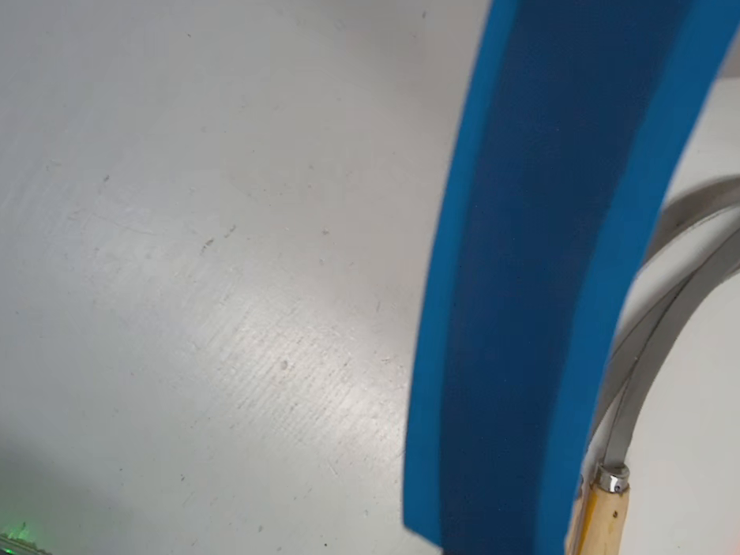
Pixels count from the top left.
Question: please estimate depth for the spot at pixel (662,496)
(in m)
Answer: 0.273 m

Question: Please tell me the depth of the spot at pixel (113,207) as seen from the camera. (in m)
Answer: 0.216 m

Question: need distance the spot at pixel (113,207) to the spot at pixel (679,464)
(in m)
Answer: 0.295 m

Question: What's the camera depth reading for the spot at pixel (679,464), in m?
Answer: 0.268 m

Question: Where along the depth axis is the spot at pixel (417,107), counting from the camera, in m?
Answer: 0.212 m

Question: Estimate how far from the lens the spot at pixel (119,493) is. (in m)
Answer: 0.249 m

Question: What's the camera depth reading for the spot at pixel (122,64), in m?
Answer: 0.204 m

